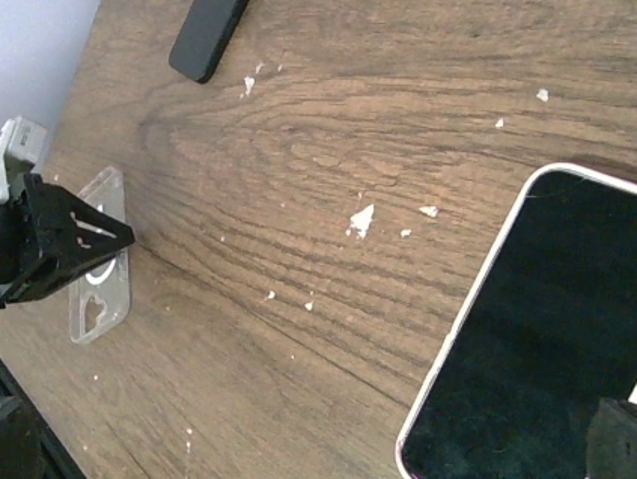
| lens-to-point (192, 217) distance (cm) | 44 |
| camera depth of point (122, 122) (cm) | 56 |
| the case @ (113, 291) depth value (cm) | 49 |
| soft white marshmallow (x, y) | not in frame |
